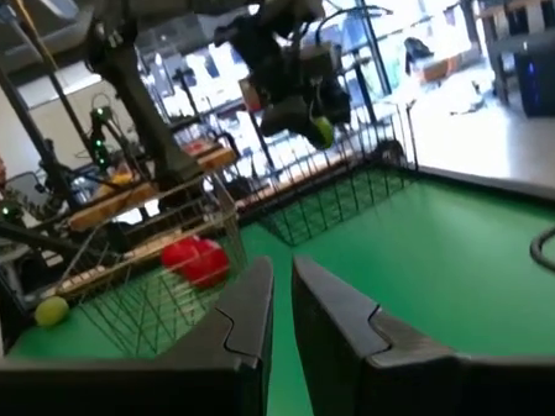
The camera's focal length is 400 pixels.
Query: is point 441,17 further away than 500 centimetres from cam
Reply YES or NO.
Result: NO.
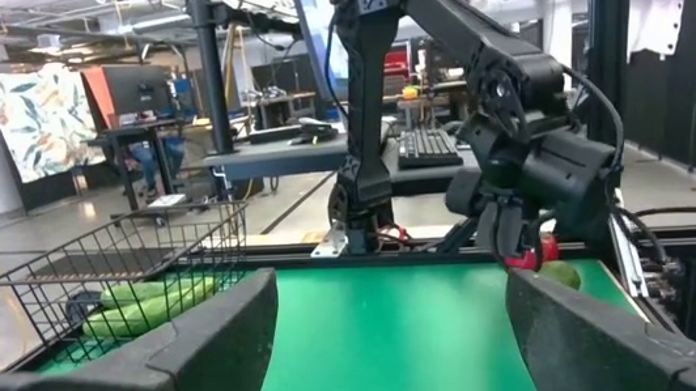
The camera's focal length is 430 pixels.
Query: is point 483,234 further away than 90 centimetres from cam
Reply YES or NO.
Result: NO.
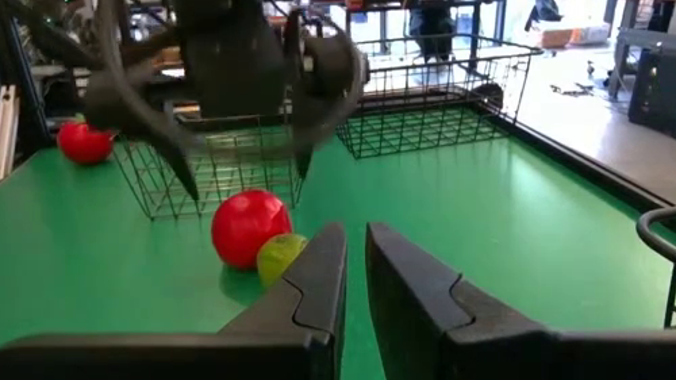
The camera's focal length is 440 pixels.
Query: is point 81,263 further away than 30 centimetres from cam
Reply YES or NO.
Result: YES.
